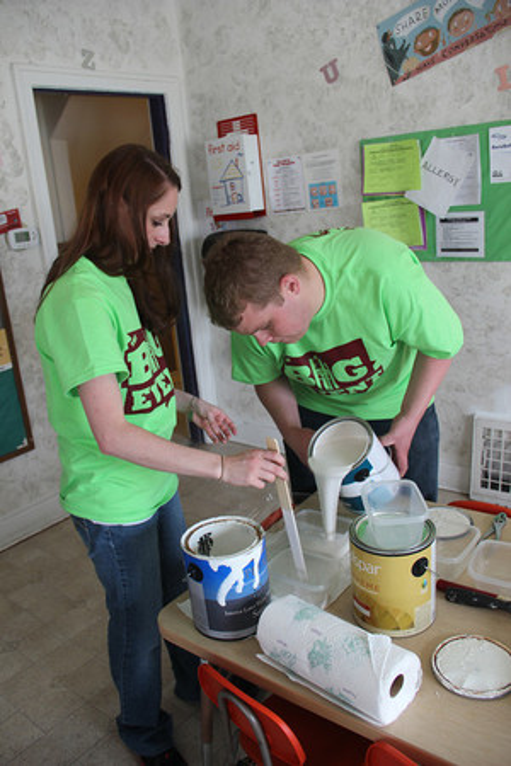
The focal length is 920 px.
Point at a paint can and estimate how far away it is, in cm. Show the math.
Position in the image: (227, 576)
Opposite edges: (222, 516), (230, 639)
Apparent size = sqrt((230 - 222)^2 + (639 - 516)^2) = 123 px
True size: about 22.0 cm
Distance from the camera = focal length * true size / apparent size = 920 * 22.0 / 123 = 164.6 cm
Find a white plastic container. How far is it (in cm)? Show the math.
Position in the image: (315, 560)
Opposite edges: (295, 594), (338, 516)
Apparent size = sqrt((338 - 295)^2 + (594 - 516)^2) = 89 px
True size: about 17.7 cm
Distance from the camera = focal length * true size / apparent size = 920 * 17.7 / 89 = 183.0 cm
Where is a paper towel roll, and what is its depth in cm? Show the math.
Position in the image: (339, 659)
Opposite edges: (261, 617), (413, 698)
Apparent size = sqrt((413 - 261)^2 + (698 - 617)^2) = 172 px
True size: about 28.0 cm
Distance from the camera = focal length * true size / apparent size = 920 * 28.0 / 172 = 149.8 cm
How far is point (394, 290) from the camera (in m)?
2.03
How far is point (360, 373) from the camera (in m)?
2.16
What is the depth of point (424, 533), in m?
1.63
